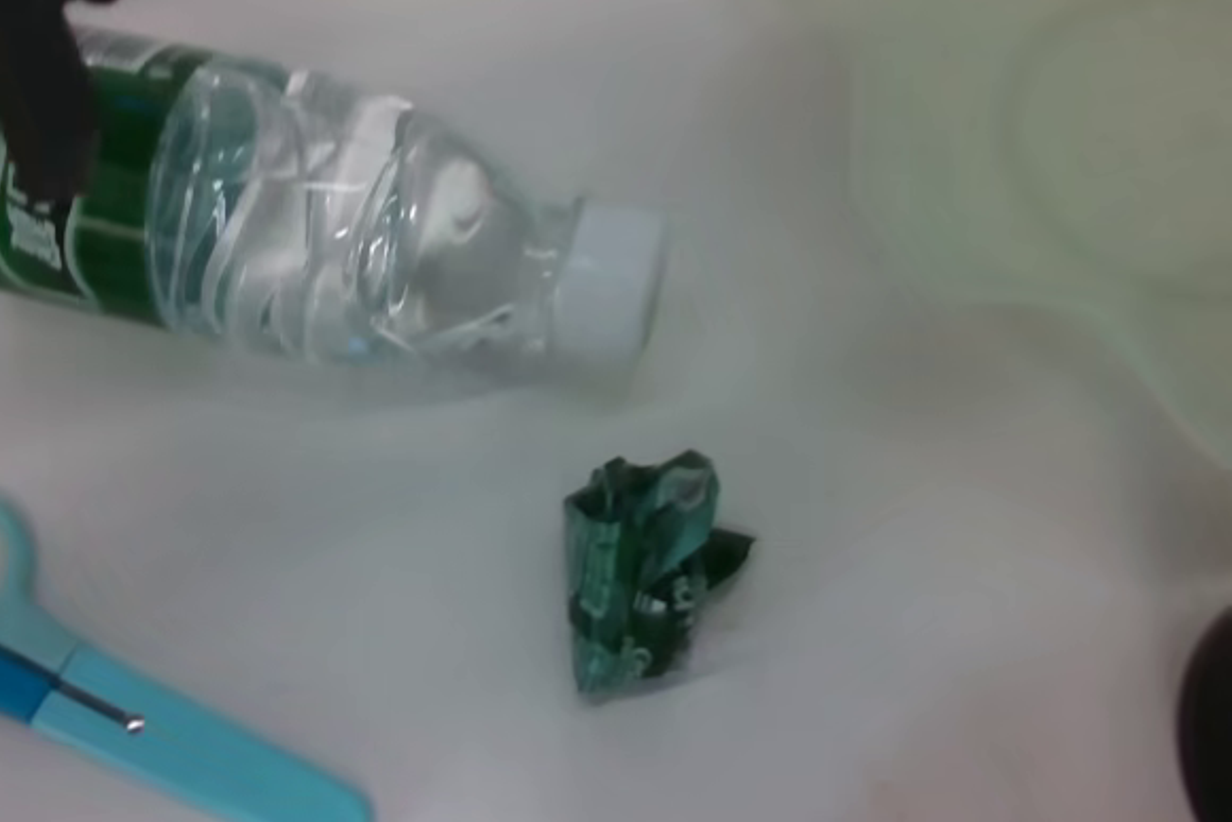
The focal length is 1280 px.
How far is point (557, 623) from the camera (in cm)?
26.2
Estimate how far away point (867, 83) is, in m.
0.316
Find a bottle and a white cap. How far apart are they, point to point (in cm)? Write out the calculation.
Bottle: at (270, 211), depth: about 25.1 cm
White cap: at (606, 292), depth: about 25.6 cm
Gap across the image: about 6.7 cm
Depth gap = 25.6 - 25.1 = 0.5 cm
Straight-line distance = sqrt(gap across the image^2 + depth gap^2) = sqrt(6.7^2 + 0.5^2) = 6.7 cm
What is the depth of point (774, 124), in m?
0.315
